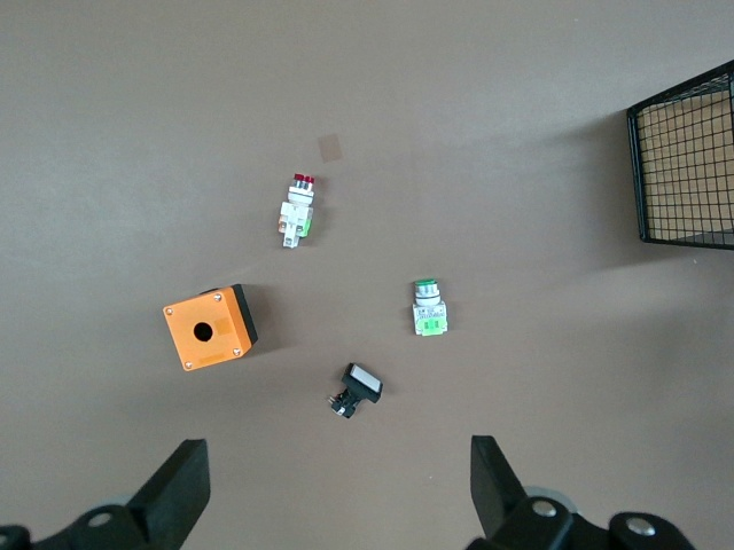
Do you know how wide the red button is, in centimeters? 3.4 cm
How far from the camera would you say the red button is, in centimeters? 49.4 cm
Sanity check: how long is the red button really, in centimeters? 8.4 cm
